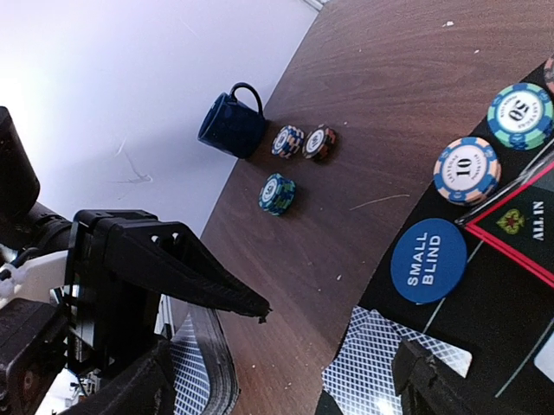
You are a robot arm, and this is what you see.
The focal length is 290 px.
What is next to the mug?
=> Two small stacks of poker chips are next to the mug.
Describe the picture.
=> A black robot gripper reaches over a dark wooden table with poker chips, playing cards, a blue disc, a black mat and a dark blue mug.
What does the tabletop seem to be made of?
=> Dark wood or wood-look laminate
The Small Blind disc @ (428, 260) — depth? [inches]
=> About 5.7 inches
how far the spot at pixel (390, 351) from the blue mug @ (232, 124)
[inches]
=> About 14.9 inches
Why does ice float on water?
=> Ice floats because it is less dense than liquid water.
